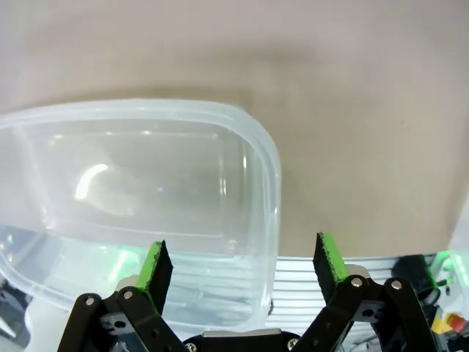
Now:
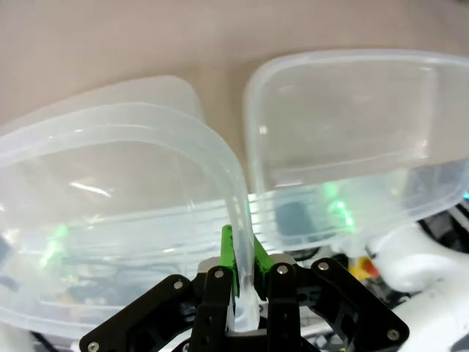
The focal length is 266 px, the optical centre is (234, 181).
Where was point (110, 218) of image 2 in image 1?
[271, 266]
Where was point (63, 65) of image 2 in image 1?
[272, 26]
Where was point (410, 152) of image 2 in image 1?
out of view
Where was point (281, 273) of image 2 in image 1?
on the gripper
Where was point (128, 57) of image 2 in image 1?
[380, 55]
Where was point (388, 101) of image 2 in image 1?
out of view
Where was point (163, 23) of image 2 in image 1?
[429, 32]
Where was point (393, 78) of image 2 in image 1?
out of view
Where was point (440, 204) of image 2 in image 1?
out of view
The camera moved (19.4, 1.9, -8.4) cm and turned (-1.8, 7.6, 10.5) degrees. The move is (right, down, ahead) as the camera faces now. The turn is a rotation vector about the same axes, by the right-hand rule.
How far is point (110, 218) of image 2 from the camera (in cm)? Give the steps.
In image 1: (271, 266)
Lens distortion: too large to triangulate
Depth ≈ 35.0 cm
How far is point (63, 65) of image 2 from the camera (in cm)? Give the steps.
In image 1: (272, 26)
Lens distortion: too large to triangulate
Depth ≈ 25.8 cm
